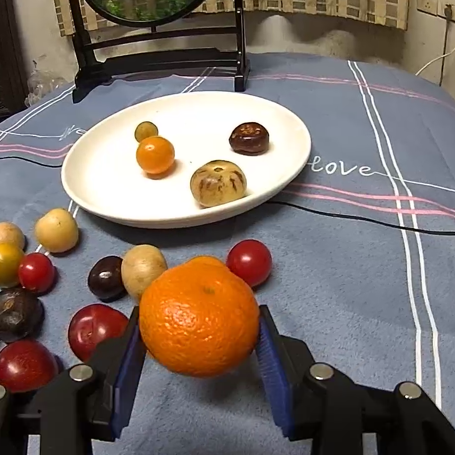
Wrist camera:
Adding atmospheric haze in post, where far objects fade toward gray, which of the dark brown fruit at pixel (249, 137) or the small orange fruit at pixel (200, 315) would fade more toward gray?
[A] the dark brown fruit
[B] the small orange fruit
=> A
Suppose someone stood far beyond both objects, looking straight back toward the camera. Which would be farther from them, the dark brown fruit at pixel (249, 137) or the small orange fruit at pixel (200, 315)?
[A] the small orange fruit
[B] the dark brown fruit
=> A
